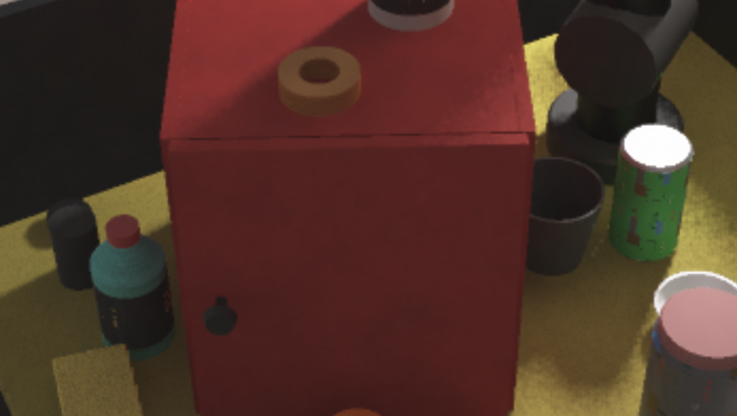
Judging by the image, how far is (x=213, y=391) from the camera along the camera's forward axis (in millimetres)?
1353

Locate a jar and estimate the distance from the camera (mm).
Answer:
[699,378], 1266 mm

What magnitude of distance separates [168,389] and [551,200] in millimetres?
416

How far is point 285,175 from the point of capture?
1.185 meters

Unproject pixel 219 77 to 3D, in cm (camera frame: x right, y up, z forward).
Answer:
(-11.7, 10.3, 123.2)

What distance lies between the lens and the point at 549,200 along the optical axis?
1.542 metres

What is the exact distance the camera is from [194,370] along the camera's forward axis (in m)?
1.356

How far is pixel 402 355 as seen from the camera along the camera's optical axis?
1.325m

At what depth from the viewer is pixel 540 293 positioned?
150.1 centimetres

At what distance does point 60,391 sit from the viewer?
138.1 centimetres

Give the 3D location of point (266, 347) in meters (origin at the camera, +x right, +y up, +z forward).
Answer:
(-0.085, -0.116, 1.316)

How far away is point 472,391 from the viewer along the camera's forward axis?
4.454 feet
